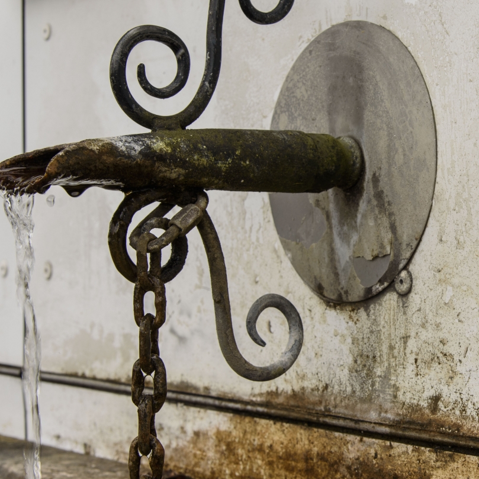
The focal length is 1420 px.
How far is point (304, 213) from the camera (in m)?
0.944
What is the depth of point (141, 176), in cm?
77.7
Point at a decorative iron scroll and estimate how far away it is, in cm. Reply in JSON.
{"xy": [211, 40], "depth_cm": 86.2}
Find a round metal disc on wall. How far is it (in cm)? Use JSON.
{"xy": [394, 161], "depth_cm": 89.0}
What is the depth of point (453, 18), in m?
0.860
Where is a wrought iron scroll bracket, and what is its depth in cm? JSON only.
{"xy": [198, 198], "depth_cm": 80.3}
